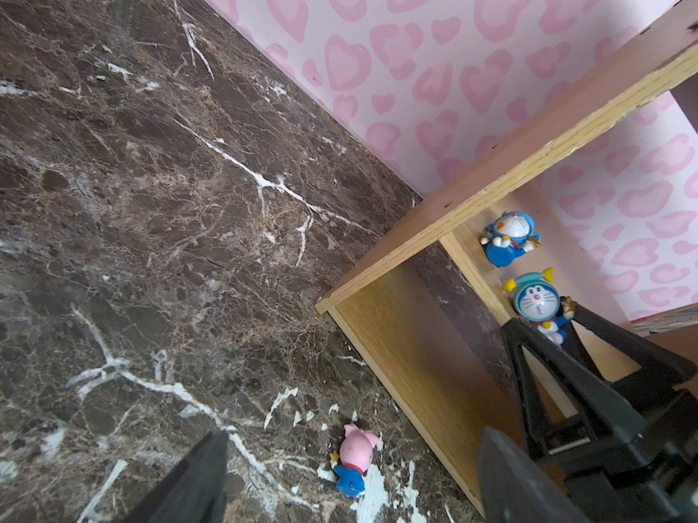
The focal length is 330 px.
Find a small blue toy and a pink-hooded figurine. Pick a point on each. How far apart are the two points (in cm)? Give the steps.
Small blue toy: at (509, 239), depth ≈ 24.9 cm
Pink-hooded figurine: at (357, 445), depth ≈ 29.2 cm
Offset across the image ≈ 20.2 cm
Depth offset = 29.2 - 24.9 = 4.3 cm
Straight-line distance = sqrt(offset across the image^2 + depth offset^2) = sqrt(20.2^2 + 4.3^2) = 20.7 cm
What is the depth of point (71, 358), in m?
0.217
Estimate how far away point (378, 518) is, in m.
0.301
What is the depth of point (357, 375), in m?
0.350
